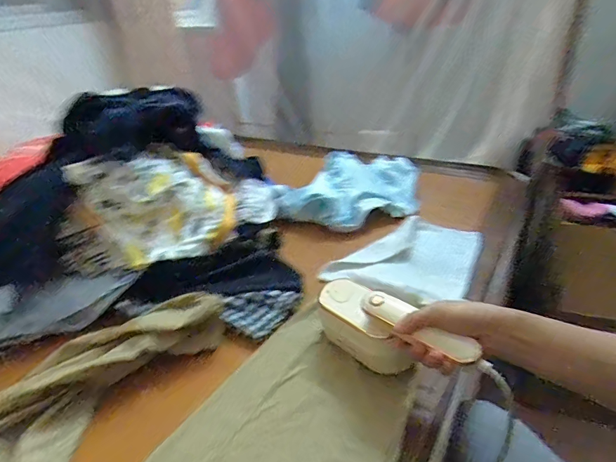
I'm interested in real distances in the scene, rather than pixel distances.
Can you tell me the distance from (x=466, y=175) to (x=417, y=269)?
1.404 feet

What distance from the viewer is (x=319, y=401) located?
49.0 cm

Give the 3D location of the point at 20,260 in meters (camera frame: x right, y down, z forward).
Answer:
(-0.458, 0.046, 0.626)

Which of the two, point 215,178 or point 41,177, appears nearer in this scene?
point 41,177

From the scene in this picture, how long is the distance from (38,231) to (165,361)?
306 millimetres

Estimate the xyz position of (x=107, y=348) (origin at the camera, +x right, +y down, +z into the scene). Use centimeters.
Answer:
(-25.8, 15.2, 50.9)

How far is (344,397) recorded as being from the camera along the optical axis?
496 millimetres

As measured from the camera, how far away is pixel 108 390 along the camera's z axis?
0.482m

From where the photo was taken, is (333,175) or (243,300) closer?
(243,300)

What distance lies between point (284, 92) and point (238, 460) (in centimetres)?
160.6

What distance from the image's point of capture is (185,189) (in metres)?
0.670

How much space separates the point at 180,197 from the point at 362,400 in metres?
0.421

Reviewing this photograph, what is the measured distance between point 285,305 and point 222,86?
1467 millimetres

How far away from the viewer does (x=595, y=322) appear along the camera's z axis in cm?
83.4

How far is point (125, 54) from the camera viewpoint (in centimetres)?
165.6

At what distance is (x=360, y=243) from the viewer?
2.602 ft

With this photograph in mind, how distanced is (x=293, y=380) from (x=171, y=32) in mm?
1617

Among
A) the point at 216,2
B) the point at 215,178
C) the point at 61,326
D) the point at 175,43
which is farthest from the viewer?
the point at 175,43

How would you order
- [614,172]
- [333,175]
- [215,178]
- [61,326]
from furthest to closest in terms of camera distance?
[614,172], [333,175], [215,178], [61,326]

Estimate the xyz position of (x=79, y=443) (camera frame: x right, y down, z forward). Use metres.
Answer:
(-0.256, 0.239, 0.443)

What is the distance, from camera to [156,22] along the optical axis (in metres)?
1.605

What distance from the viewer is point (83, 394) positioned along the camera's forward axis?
473mm

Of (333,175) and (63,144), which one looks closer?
(63,144)
